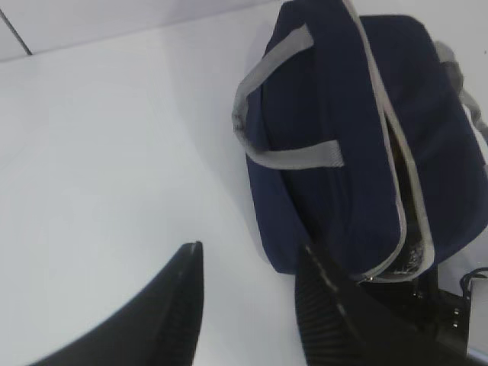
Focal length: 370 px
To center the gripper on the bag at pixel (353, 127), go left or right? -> Right
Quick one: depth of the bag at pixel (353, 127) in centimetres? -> Approx. 23.0 cm
